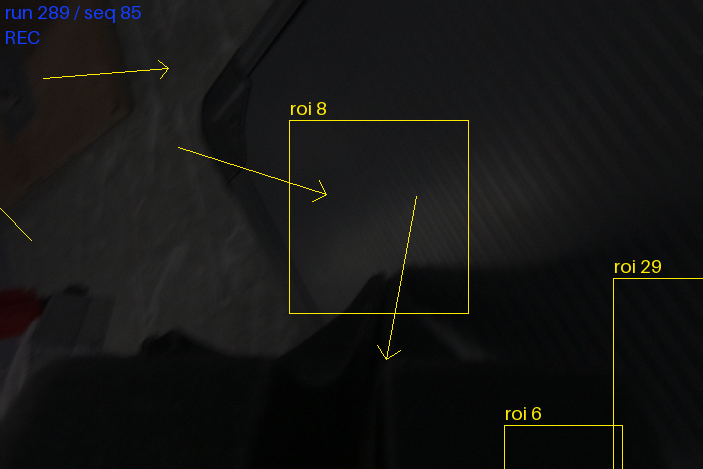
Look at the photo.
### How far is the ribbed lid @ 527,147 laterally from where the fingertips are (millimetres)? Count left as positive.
-42

